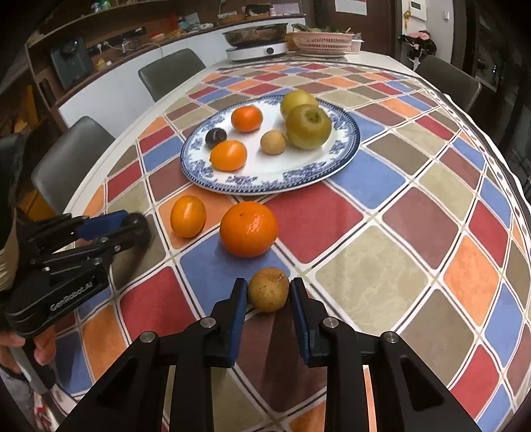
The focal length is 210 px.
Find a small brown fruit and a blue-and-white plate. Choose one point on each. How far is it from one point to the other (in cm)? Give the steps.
Small brown fruit: pixel (268, 290), depth ≈ 10.7 cm
Blue-and-white plate: pixel (332, 169), depth ≈ 16.8 cm
Offset across the image ≈ 10.2 cm
Depth offset = 16.8 - 10.7 = 6.1 cm
Total distance = √(offset across the image² + depth offset²) = √(10.2² + 6.1²) = 11.9 cm
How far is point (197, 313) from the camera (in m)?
0.131
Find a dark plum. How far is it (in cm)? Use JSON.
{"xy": [136, 219], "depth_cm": 15.3}
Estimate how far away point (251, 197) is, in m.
0.182
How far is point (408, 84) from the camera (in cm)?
34.5
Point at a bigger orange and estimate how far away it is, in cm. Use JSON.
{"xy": [249, 229], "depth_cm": 12.8}
